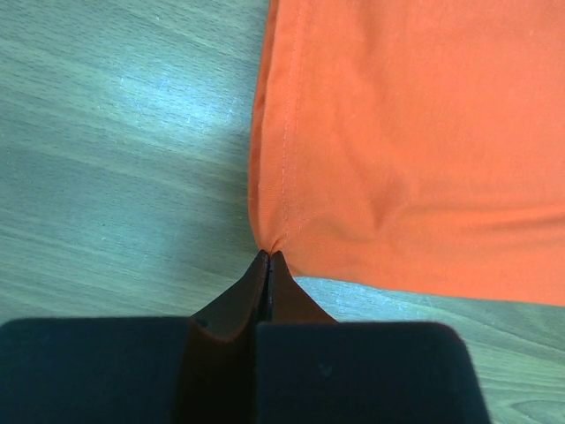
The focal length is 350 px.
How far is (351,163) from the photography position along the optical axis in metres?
0.172

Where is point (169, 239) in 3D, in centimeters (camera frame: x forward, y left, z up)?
(17.1, 5.7, -1.2)

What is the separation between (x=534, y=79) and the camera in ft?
0.594

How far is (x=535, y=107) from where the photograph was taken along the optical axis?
0.184 metres

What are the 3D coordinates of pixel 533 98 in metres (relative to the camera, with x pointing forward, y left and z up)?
(0.183, -0.133, 0.063)

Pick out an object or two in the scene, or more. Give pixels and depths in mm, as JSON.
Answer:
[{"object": "orange t-shirt", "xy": [406, 132], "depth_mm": 174}]

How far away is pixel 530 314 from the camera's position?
214mm

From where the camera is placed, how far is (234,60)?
0.160 metres

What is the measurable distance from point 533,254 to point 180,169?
20.5 centimetres

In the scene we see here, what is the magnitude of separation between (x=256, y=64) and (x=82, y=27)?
0.076m

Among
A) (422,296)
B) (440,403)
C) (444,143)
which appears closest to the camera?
(440,403)

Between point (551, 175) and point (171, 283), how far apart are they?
0.216 metres

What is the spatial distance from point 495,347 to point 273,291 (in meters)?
0.190

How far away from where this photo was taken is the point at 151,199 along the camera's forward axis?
0.166 meters

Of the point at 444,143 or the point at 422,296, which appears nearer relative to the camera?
the point at 444,143

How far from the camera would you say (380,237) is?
0.595ft

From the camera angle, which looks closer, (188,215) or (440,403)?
(440,403)

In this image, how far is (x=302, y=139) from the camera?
16.7 centimetres
